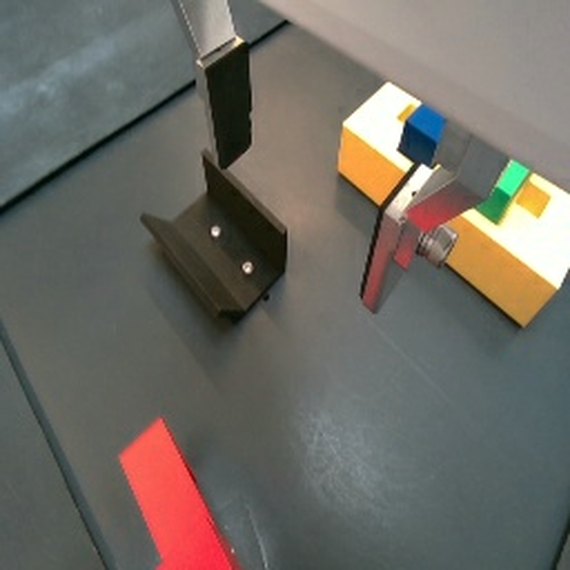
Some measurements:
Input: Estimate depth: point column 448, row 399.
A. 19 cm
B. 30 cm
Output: B. 30 cm
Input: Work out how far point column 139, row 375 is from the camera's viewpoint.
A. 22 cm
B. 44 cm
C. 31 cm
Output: C. 31 cm
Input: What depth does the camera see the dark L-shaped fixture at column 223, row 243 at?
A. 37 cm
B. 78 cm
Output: A. 37 cm
